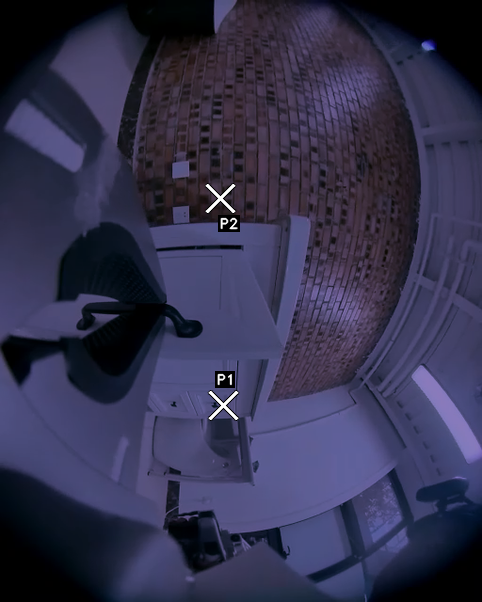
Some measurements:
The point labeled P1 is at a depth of 641 millimetres.
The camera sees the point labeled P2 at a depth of 625 millimetres.
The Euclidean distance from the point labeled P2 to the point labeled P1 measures 1056 millimetres.
